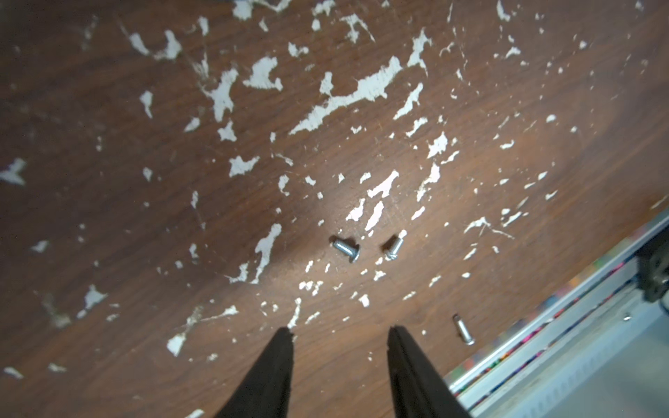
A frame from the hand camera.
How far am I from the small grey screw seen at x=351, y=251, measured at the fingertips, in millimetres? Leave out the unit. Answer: 49
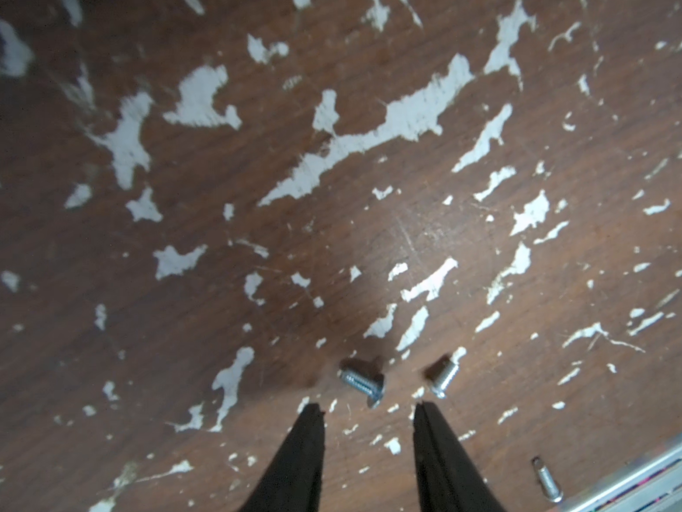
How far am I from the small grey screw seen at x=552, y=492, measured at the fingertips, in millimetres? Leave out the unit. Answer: 128
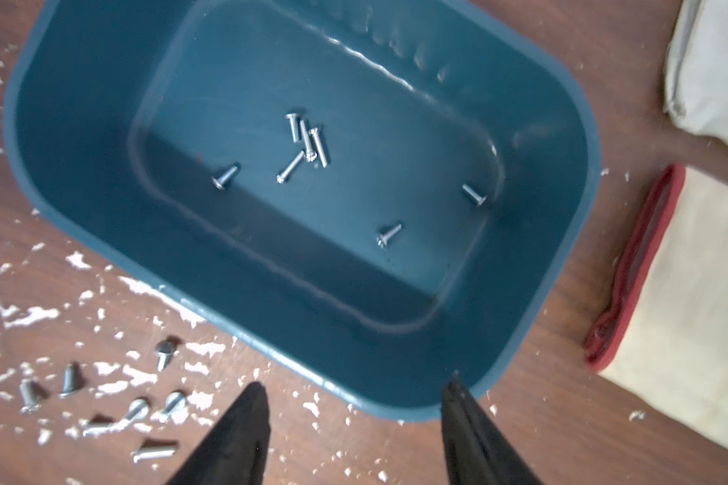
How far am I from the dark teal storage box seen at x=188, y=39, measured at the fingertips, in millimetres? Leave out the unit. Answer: 213
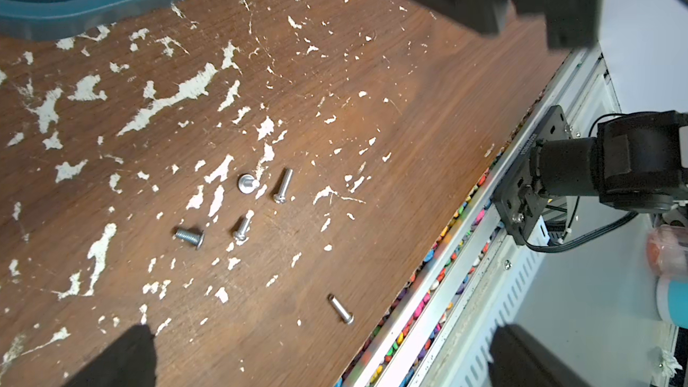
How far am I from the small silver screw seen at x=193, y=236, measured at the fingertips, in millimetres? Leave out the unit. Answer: 134
